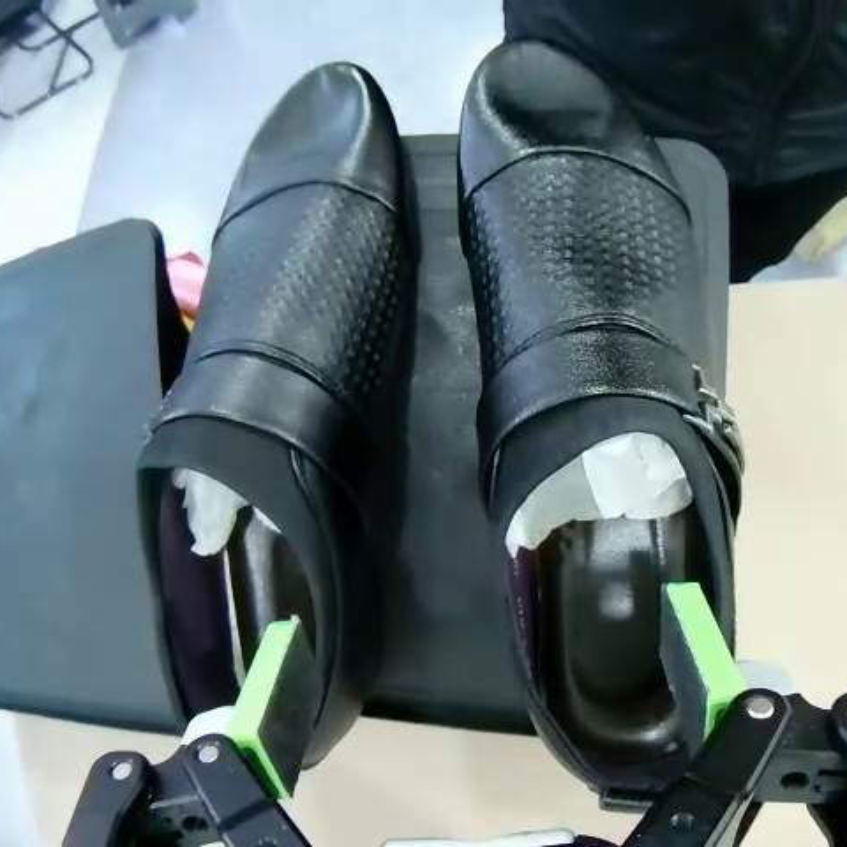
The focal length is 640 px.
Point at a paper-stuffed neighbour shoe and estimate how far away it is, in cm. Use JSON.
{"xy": [574, 224], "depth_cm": 18.7}
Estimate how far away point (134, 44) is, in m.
1.722
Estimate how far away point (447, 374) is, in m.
0.255
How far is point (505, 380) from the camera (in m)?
0.175
